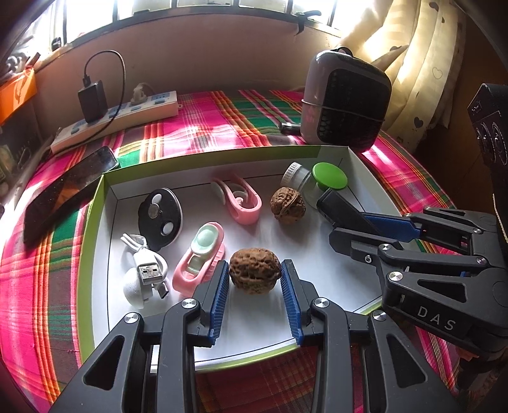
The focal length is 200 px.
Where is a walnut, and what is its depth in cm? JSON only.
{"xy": [255, 274], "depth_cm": 10.5}
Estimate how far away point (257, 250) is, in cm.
11.7
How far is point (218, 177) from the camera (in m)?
0.169
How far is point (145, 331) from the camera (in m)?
0.062
